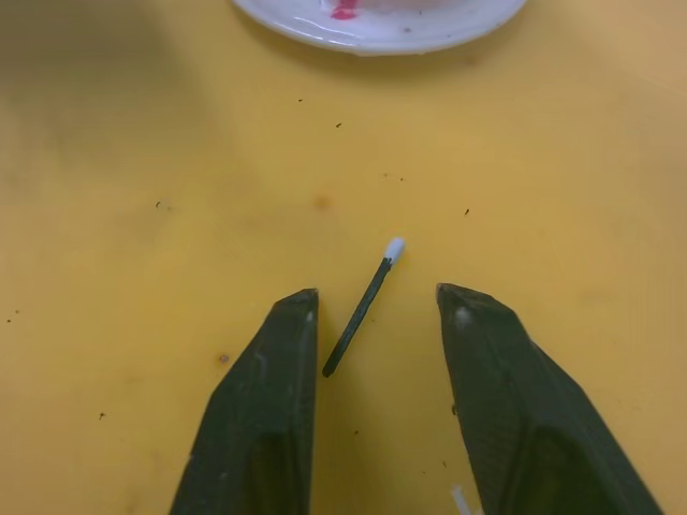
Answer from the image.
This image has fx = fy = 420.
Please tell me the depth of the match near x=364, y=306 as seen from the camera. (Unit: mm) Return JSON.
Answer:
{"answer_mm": 107}
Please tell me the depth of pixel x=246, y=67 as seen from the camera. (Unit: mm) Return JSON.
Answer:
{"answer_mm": 142}
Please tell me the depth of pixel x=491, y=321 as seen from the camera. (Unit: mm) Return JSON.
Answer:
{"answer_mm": 77}
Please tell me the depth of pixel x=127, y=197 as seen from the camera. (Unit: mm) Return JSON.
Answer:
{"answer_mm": 118}
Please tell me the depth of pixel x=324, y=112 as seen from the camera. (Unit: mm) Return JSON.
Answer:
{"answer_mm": 135}
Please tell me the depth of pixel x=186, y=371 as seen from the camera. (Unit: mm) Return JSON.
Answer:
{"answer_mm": 98}
